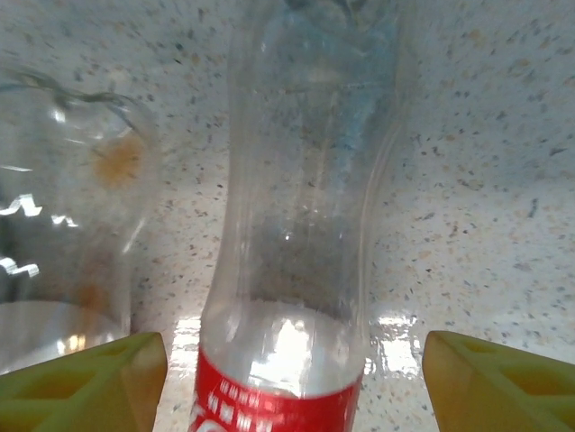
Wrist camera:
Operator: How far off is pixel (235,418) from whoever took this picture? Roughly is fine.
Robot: Roughly 10 centimeters
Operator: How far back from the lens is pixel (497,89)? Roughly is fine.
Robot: Roughly 14 centimeters
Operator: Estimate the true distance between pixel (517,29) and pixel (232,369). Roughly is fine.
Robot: Roughly 16 centimeters
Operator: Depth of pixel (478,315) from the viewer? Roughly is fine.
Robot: Roughly 15 centimeters
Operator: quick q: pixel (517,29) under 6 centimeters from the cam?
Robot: No
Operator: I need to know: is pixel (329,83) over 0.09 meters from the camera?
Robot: Yes
